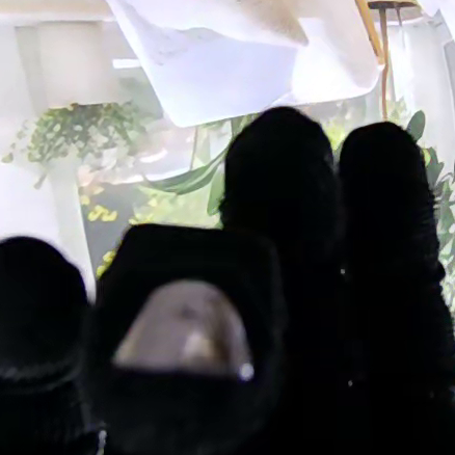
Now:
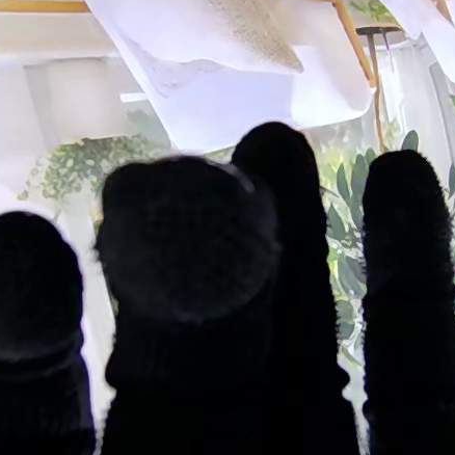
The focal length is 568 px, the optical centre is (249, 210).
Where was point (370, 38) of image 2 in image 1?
[382, 13]
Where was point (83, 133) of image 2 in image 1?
[73, 98]
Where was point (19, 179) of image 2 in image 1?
[4, 141]
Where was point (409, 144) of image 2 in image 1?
[415, 125]
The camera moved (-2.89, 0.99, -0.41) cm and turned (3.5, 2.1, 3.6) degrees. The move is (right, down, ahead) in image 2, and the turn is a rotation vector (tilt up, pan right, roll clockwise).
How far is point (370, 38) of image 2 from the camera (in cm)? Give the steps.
Same point in image 1: (382, 13)
Lens distortion: small
Without the rotation = (382, 13) rotated by (-3.5, -2.1, -3.6) degrees = (347, 45)
Disparity in x = 347 - 370 = -23 px
Pixels from centre = 347 - 249 = 98 px
Depth = (focal length · move right - pixels from centre · move ahead) / disparity = (568 · (-2.89) - 98 · (-0.41)) / (-23) = (-1641.52 - (-40.18)) / (-23) = -1601.34 / (-23) = 69.6 cm
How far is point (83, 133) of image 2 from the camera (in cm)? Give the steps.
Same point in image 1: (73, 98)
Lens distortion: small
Without the rotation = (73, 98) rotated by (-3.5, -2.1, -3.6) degrees = (46, 144)
Disparity in x = 46 - 83 = -37 px
Pixels from centre = 46 - 249 = -203 px
Depth = (focal length · move right - pixels from centre · move ahead) / disparity = (568 · (-2.89) - (-203) · (-0.41)) / (-37) = (-1641.52 - 83.23) / (-37) = -1724.75 / (-37) = 46.6 cm
